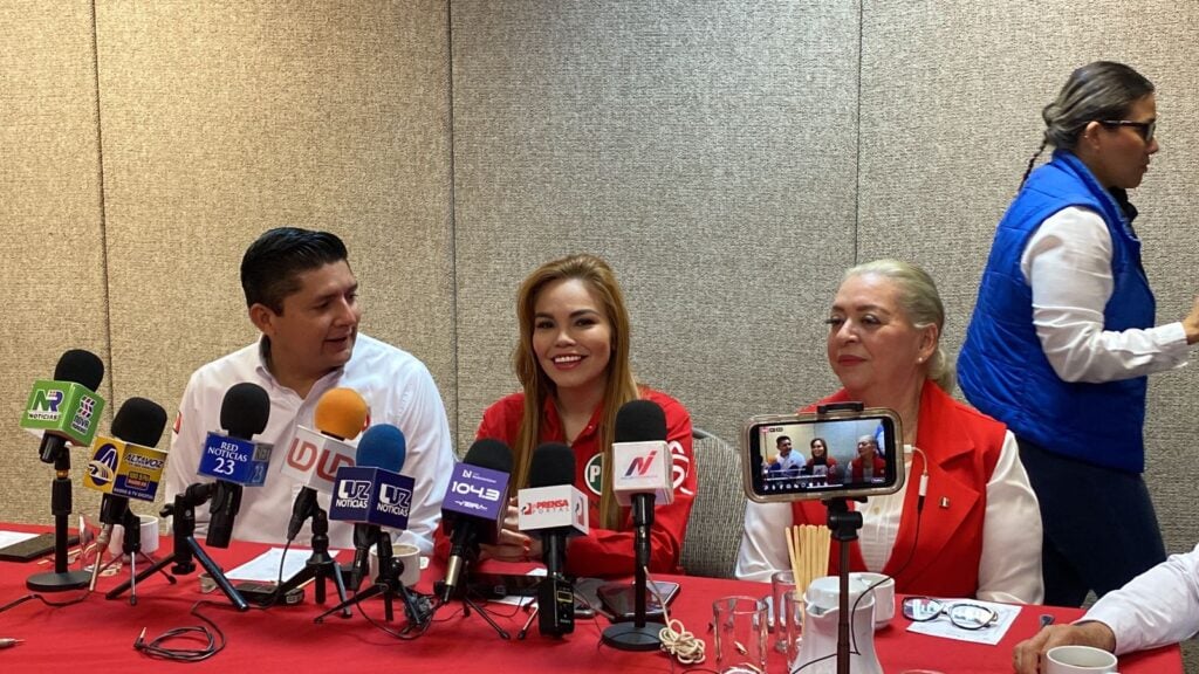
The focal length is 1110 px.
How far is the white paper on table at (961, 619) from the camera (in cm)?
172.9
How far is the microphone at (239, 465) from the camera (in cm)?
184.7
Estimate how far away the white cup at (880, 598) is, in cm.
173.5
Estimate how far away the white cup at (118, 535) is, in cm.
216.4
